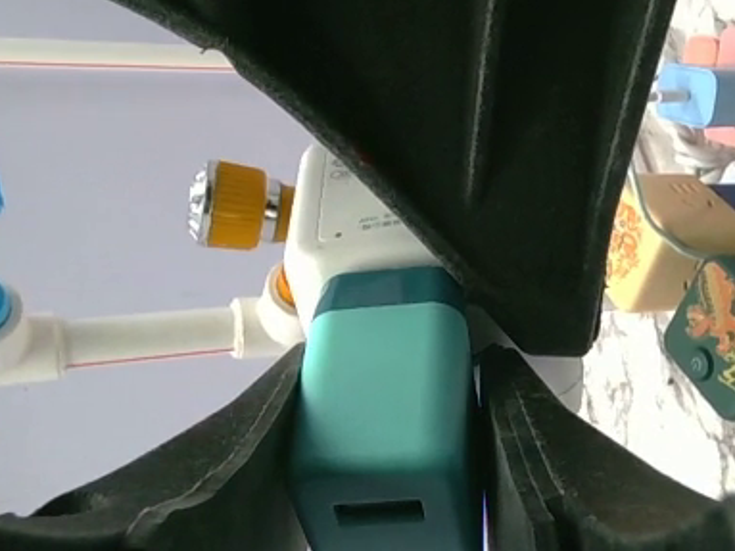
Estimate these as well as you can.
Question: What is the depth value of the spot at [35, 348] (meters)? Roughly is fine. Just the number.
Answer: 0.37

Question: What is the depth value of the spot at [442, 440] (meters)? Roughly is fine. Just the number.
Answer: 0.11

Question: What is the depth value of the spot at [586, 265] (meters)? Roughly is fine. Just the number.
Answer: 0.13

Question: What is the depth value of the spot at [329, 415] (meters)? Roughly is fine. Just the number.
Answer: 0.11

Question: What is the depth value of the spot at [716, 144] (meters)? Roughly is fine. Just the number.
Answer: 0.47

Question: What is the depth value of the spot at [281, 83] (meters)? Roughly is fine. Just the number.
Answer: 0.11

